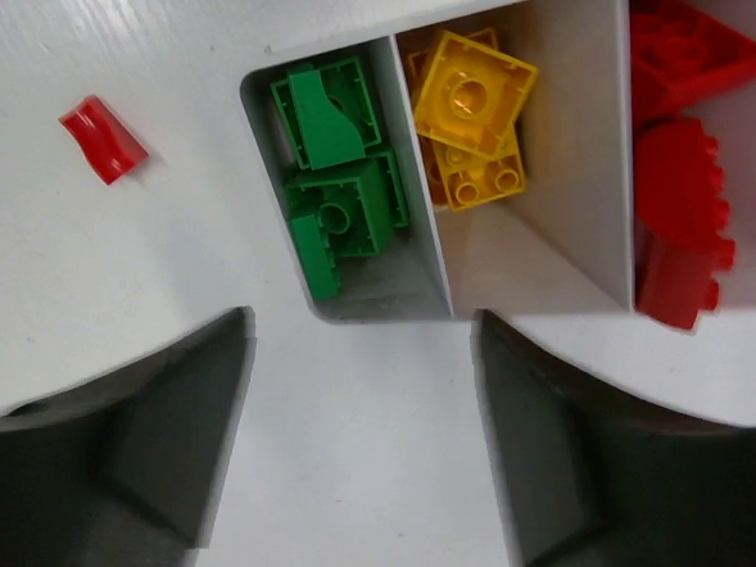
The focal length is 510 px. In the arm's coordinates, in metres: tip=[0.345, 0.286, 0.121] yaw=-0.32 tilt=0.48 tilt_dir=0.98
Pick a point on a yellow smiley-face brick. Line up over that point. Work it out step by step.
Yellow smiley-face brick: at (472, 89)
Where the gripper would land: (348, 253)
Error right in the picture ≈ 0.041 m
Error up in the picture ≈ 0.062 m
Picture right, in the arm's axes = (cos(yaw), sin(yaw)) = (cos(-0.32), sin(-0.32)) = (0.949, -0.315)
Picture up, in the arm's axes = (-sin(yaw), cos(yaw)) = (0.315, 0.949)
Move = error right × picture right + error up × picture up = 0.041 × (0.949, -0.315) + 0.062 × (0.315, 0.949) = (0.058, 0.046) m
New position = tip + move = (0.345, 0.286) + (0.058, 0.046) = (0.403, 0.332) m
Length of the move = √(0.058² + 0.046²) = 0.074 m
Lined up already (within 0.02 m)? 0.074 ≥ 0.02, so no
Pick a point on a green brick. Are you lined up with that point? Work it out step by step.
Green brick: at (349, 198)
Where the gripper would land: (348, 253)
Error right in the picture ≈ 0.001 m
Error up in the picture ≈ 0.022 m
Picture right, in the arm's axes = (cos(yaw), sin(yaw)) = (cos(-0.32), sin(-0.32)) = (0.949, -0.315)
Picture up, in the arm's axes = (-sin(yaw), cos(yaw)) = (0.315, 0.949)
Move = error right × picture right + error up × picture up = 0.001 × (0.949, -0.315) + 0.022 × (0.315, 0.949) = (0.008, 0.021) m
New position = tip + move = (0.345, 0.286) + (0.008, 0.021) = (0.353, 0.307) m
Length of the move = √(0.008² + 0.021²) = 0.022 m
Lined up (within 0.02 m)? 0.022 ≥ 0.02, so no
